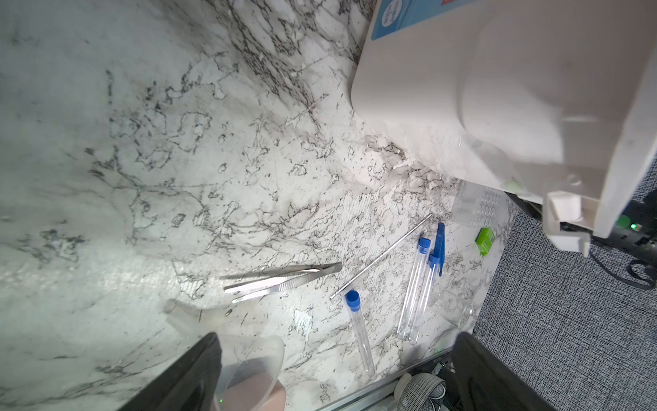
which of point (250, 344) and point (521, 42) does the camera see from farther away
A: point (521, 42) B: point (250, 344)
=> B
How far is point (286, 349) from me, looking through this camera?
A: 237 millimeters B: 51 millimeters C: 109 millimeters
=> A
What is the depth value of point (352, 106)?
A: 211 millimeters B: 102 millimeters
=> A
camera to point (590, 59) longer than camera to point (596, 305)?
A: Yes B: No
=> B
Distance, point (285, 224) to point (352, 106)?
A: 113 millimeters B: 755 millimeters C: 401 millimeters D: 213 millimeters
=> A
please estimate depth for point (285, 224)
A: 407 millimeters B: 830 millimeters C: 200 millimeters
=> C
